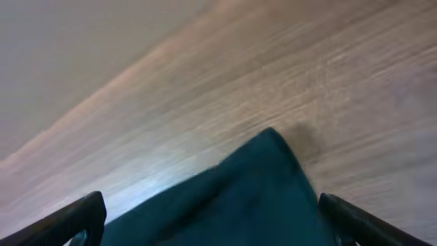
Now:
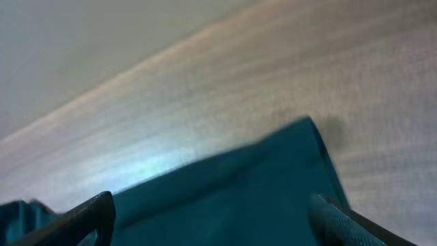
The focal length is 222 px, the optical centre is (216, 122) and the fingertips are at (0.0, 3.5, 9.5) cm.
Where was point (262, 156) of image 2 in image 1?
[231, 177]
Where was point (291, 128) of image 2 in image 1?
[254, 144]
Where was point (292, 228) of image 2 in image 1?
out of view
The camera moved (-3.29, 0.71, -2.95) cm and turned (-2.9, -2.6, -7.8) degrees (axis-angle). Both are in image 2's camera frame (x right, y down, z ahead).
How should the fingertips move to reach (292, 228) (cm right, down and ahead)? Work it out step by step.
In image 1: out of view, so can't triangulate
Depth ≈ 19.6 cm
Right of the camera = (x − centre x) × depth / focal length = (292 − 216) × 19.6 / 222 = 6.7 cm
Down from the camera = (y − centre y) × depth / focal length = (228 − 122) × 19.6 / 222 = 9.4 cm
From the fingertips = (right, down, depth) − fingertips = (6.7, 9.4, 19.6) − (0.0, 3.5, 9.5) = (6.7, 5.9, 10.1) cm
Between the fingers? no
